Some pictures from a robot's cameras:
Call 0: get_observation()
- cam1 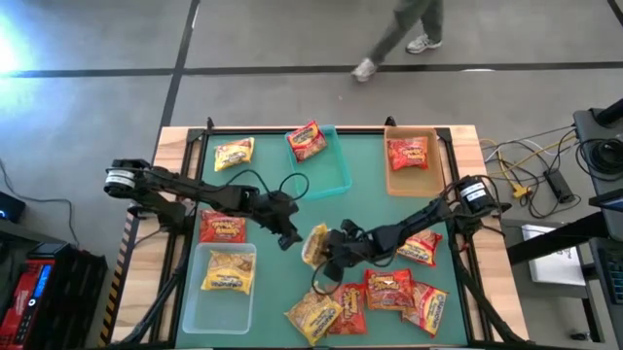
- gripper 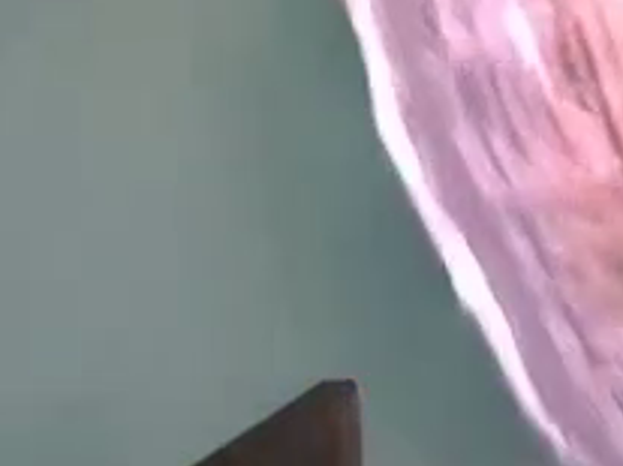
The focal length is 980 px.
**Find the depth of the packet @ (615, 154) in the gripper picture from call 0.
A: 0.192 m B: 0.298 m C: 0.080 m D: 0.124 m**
D

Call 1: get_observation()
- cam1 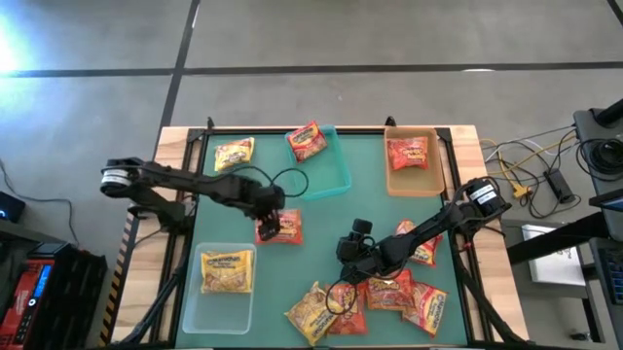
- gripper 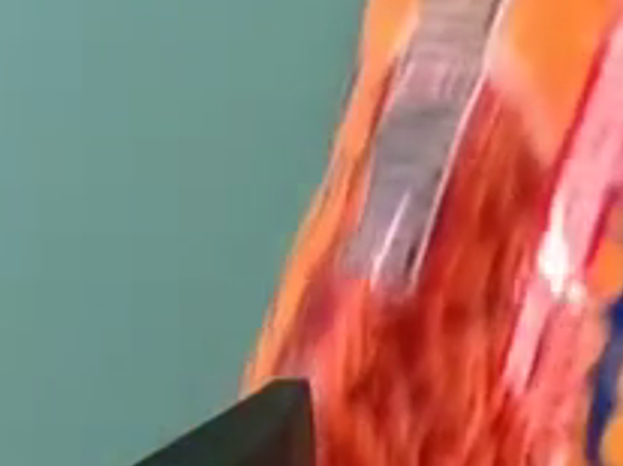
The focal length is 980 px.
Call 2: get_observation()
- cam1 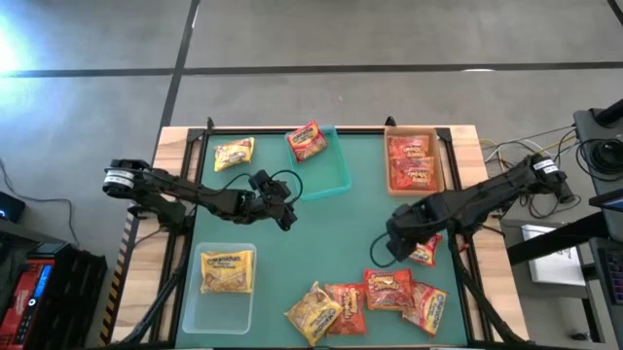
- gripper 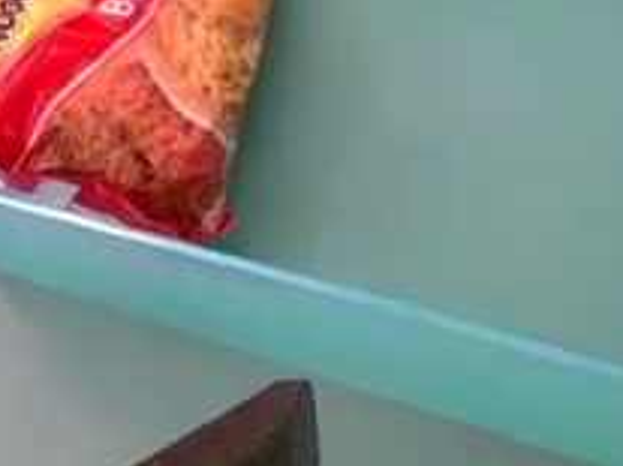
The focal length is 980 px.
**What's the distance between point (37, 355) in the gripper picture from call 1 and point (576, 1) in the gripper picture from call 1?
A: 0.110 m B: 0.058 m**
A

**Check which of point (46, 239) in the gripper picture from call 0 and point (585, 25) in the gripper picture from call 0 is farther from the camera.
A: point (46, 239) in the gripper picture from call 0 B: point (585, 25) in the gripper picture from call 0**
A

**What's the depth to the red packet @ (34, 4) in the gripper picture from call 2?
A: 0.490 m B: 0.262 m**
B

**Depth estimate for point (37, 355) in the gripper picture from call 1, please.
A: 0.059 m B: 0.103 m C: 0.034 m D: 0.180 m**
D

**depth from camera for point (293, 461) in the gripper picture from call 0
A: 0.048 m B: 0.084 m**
B

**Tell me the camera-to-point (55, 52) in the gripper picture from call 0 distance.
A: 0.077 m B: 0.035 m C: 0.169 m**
C

